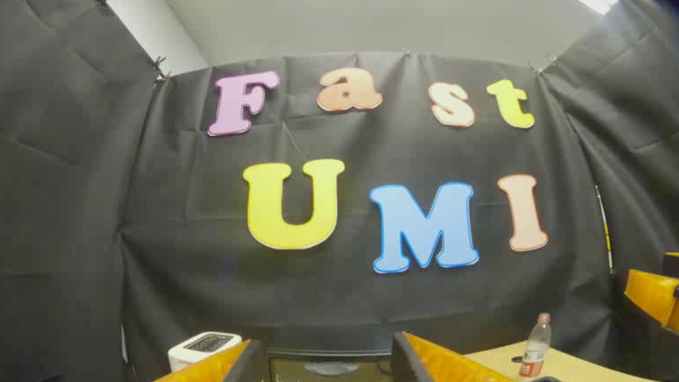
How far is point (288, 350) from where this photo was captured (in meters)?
0.505

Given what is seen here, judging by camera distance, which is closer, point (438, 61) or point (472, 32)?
point (438, 61)

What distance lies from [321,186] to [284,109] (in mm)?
422

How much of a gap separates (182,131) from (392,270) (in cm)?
104.2

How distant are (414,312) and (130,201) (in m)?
1.135

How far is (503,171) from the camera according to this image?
3.195 ft

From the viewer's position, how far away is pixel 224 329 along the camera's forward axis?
2.639 ft

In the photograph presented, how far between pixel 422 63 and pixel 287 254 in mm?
1097

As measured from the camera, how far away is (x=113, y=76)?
845mm

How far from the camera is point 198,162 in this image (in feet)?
3.308

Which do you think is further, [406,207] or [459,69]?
[459,69]

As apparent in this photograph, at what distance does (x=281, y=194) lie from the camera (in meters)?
0.957

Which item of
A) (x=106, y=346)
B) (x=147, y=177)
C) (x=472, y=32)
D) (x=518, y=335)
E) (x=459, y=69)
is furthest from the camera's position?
(x=472, y=32)

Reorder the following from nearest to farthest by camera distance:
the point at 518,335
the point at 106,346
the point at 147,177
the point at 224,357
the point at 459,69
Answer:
1. the point at 224,357
2. the point at 106,346
3. the point at 518,335
4. the point at 147,177
5. the point at 459,69

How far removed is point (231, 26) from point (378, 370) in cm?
292.2

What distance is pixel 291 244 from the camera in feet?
2.902

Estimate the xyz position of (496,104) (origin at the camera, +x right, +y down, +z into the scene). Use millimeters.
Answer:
(706, -451, 1085)

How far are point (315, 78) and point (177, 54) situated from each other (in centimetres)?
155.3

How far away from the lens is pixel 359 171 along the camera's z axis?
3.227ft

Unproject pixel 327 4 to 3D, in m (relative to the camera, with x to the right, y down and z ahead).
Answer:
(-0.056, -1.841, 1.971)

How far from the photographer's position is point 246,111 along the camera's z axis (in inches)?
43.70

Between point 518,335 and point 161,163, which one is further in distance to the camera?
point 161,163

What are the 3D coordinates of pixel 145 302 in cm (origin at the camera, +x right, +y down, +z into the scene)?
(-71.1, 45.2, 78.8)
